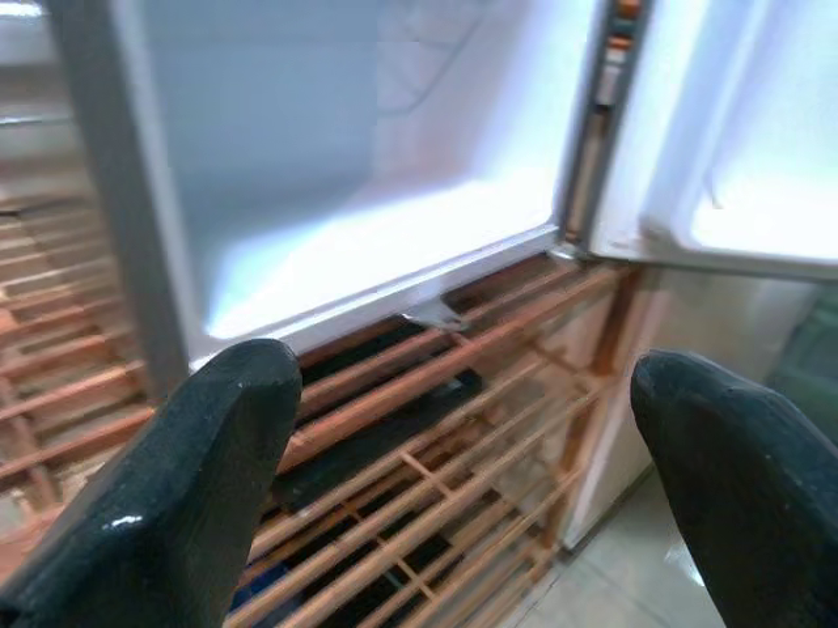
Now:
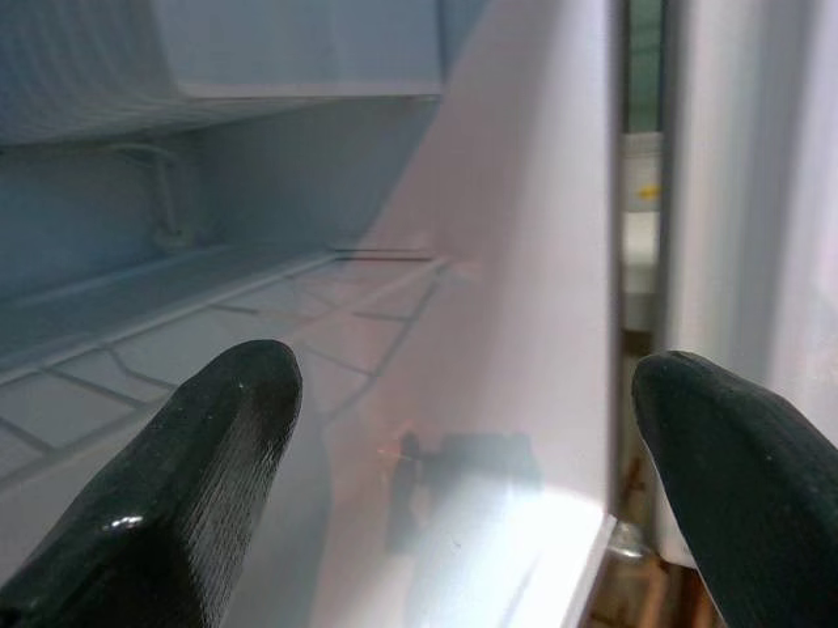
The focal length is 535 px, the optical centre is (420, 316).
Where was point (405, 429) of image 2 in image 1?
[428, 143]
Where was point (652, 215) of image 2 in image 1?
out of view
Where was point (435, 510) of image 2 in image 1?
[431, 190]
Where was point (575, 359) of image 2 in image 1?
[558, 89]
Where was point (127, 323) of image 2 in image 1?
out of view
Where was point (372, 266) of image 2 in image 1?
out of view
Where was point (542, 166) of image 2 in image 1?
out of view
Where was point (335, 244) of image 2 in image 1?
out of view
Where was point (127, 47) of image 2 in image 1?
out of view
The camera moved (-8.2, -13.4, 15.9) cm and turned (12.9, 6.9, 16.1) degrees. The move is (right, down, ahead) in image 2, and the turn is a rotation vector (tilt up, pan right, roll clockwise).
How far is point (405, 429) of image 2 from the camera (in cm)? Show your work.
In image 1: (428, 143)
Lens distortion: small
Without the rotation = (428, 143) rotated by (-12.9, -6.9, -16.1) degrees = (335, 280)
Disparity in y = 280 − 429 = -149 px
Pixels from centre = 280 − 316 = -36 px
Depth = (focal length × move down − pixels from centre × move ahead) / disparity = (535 × (-13.4) − (-36) × 15.9) / (-149) = (-7169 − (-572.4)) / (-149) = -6596.6 / (-149) = 44.3 cm
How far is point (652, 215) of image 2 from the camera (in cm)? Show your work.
In image 1: out of view, so can't triangulate
Depth ≈ 29.9 cm
